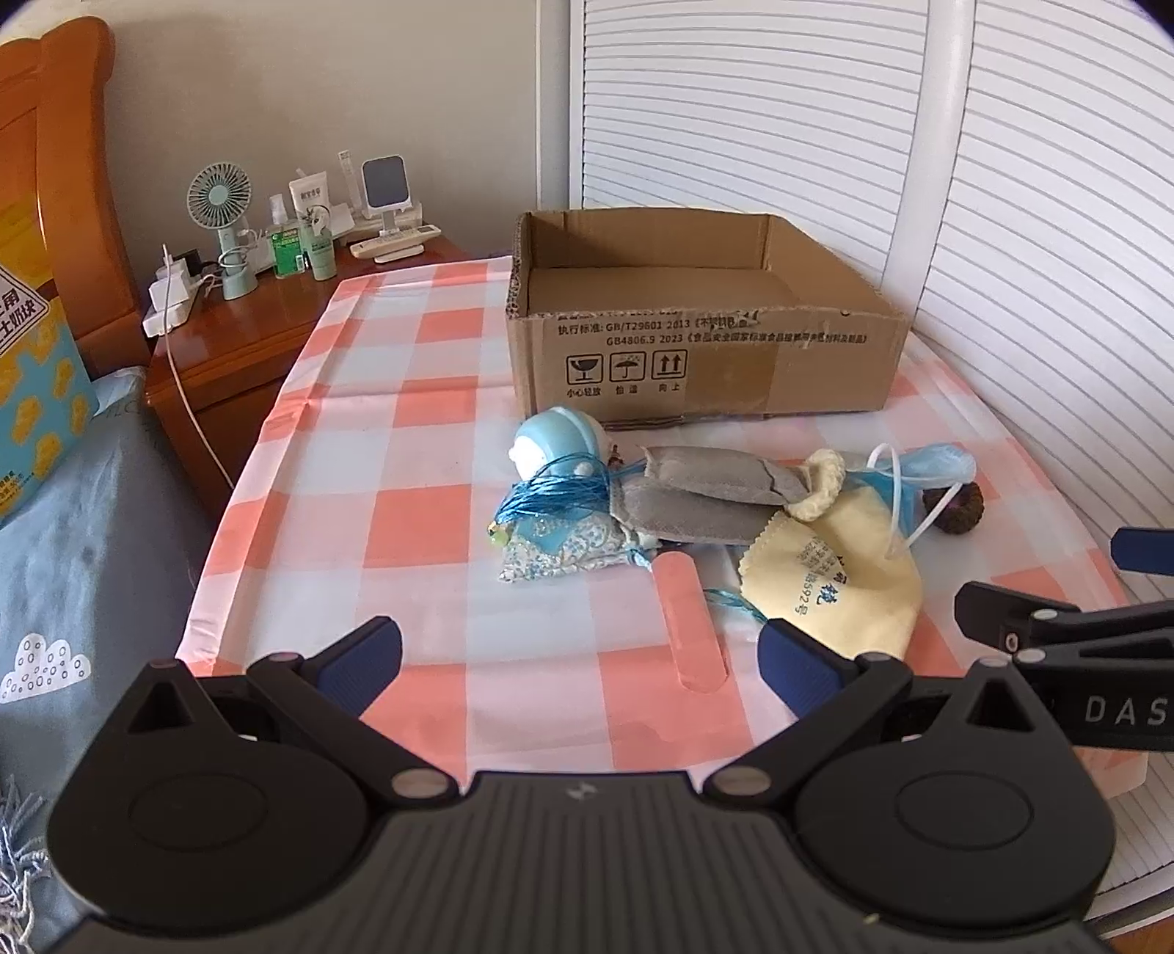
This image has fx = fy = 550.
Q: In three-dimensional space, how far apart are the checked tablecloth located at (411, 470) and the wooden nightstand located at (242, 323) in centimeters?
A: 49.7
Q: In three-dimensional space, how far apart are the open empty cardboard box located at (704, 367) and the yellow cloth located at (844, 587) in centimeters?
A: 15.5
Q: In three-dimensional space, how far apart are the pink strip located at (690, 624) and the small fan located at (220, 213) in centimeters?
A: 82.0
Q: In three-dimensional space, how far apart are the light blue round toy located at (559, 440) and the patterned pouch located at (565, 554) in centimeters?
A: 5.6
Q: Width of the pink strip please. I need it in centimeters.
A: 2.0
